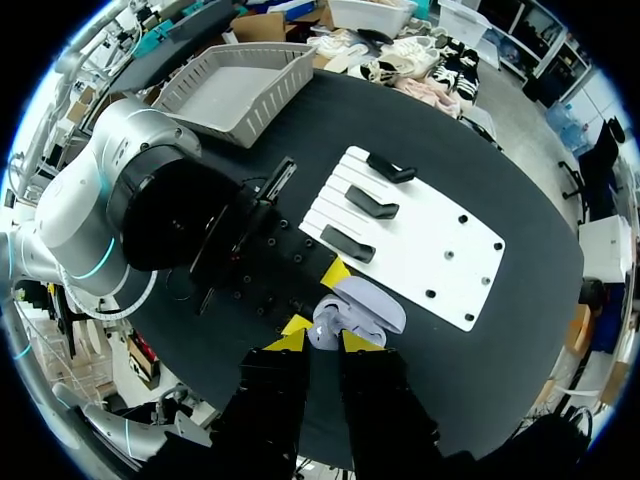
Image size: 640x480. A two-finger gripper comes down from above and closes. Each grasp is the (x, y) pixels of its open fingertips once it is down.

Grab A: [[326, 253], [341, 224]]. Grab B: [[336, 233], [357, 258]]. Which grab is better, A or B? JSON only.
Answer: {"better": "A", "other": "too_narrow"}

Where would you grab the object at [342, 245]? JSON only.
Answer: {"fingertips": [[338, 260], [355, 231]]}

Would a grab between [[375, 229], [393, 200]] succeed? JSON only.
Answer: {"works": true}

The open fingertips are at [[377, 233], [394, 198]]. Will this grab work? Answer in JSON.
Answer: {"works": true}

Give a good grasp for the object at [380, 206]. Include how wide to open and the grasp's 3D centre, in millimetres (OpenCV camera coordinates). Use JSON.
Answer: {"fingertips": [[362, 221], [376, 194]], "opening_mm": 43, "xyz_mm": [59, -58, 270]}

